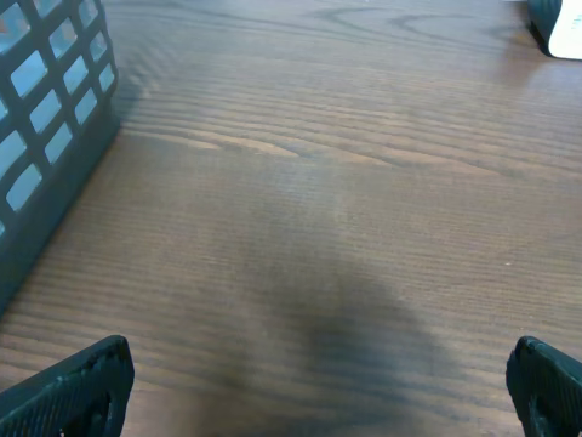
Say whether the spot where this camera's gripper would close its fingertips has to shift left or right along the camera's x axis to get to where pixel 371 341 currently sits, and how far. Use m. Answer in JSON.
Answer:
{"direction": "right", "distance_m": 0.039}

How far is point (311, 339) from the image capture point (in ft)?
0.71

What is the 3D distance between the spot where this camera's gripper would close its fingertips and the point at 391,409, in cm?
12.4

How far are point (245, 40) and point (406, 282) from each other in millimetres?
314

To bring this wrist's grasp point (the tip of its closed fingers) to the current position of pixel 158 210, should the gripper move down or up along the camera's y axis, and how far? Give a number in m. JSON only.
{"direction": "up", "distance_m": 0.039}

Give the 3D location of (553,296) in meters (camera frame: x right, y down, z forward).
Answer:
(0.162, 0.048, 0.232)

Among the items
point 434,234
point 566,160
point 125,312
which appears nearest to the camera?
point 125,312

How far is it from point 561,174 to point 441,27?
0.25 metres

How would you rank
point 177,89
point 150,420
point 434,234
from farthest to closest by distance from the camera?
point 177,89
point 434,234
point 150,420

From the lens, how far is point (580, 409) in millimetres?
65

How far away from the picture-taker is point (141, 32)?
426 mm

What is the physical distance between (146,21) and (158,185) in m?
0.26

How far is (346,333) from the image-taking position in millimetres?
218

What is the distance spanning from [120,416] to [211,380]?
0.11 meters

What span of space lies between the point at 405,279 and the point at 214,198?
0.460ft

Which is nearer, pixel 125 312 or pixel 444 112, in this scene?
pixel 125 312

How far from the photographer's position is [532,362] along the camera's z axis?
81mm

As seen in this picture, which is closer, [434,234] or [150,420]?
[150,420]

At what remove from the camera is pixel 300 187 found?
287 millimetres

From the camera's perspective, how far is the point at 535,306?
0.23 m

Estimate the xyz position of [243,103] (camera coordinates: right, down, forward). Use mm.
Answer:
(-42, -101, 350)

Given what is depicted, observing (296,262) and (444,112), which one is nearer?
(296,262)

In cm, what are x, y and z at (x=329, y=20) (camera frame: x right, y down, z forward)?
(4.5, -23.2, 45.7)

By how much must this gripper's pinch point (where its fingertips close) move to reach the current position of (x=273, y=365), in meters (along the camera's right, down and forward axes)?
(-0.014, 0.043, 0.111)

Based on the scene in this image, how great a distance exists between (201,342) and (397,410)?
0.351 feet

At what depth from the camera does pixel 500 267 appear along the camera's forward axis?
245 mm

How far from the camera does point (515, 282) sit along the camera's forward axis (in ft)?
0.78
